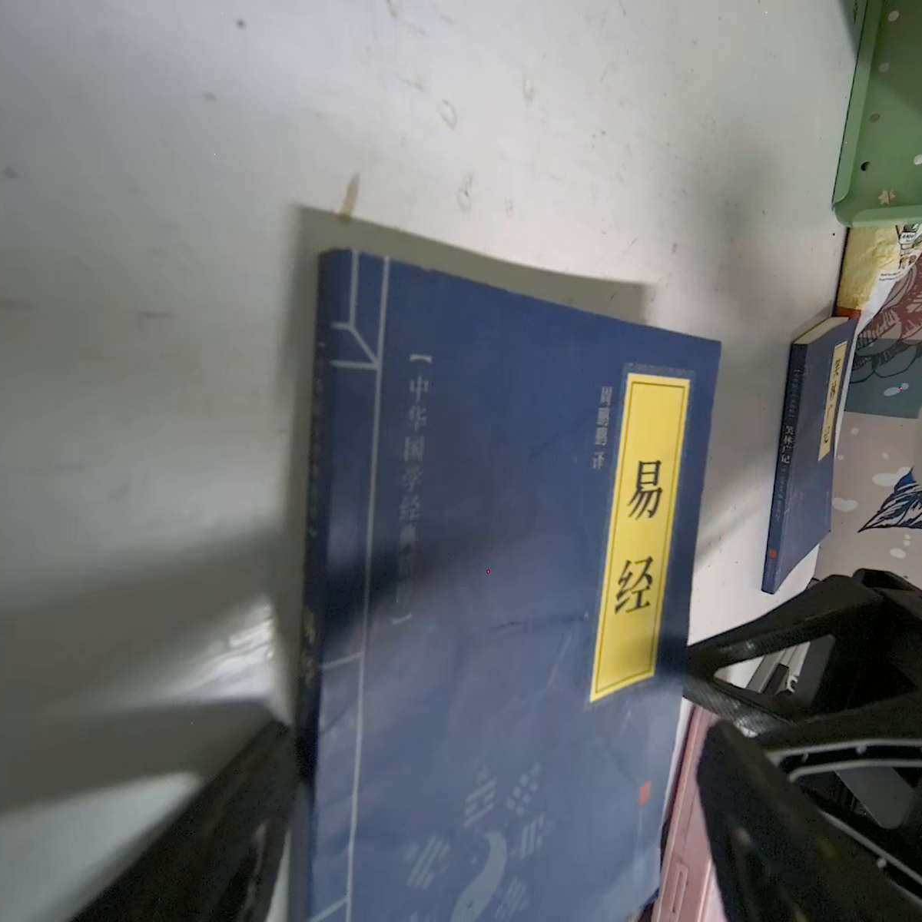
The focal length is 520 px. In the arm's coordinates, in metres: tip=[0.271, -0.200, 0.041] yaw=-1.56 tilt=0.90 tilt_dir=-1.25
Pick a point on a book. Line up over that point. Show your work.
Book: at (515, 420)
Where the gripper would land: (413, 699)
Gap right in the picture ≈ 0.028 m
Gap up in the picture ≈ 0.051 m
Picture right, in the arm's axes = (cos(yaw), sin(yaw)) = (cos(-1.56), sin(-1.56)) = (0.011, -1.000)
Picture up, in the arm's axes = (-sin(yaw), cos(yaw)) = (1.000, 0.011)
Move = gap right * picture right + gap up * picture up = 0.028 * (0.011, -1.000) + 0.051 * (1.000, 0.011) = (0.051, -0.027) m
Target = tip + move = (0.271, -0.200) + (0.051, -0.027) = (0.322, -0.227) m
Length of the move = sqrt(0.051^2 + (-0.027)^2) = 0.058 m
Lined up to begin with (within 0.02 m)? 0.058 >= 0.02, so no
